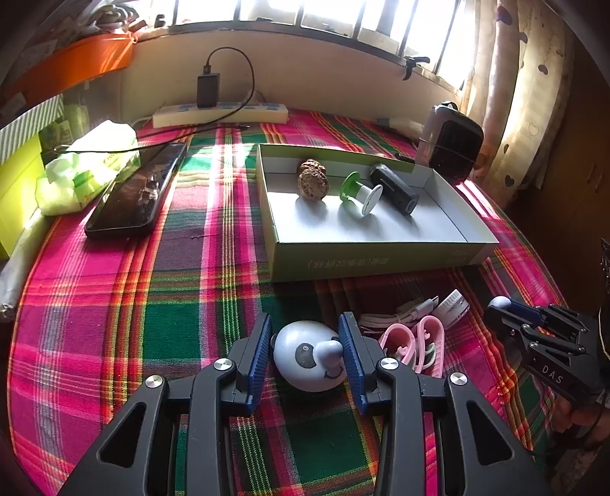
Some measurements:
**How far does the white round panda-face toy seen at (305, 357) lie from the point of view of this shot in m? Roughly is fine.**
about 0.11 m

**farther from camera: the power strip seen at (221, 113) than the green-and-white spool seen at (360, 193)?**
yep

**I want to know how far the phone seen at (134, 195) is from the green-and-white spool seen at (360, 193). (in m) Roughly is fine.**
about 0.22 m

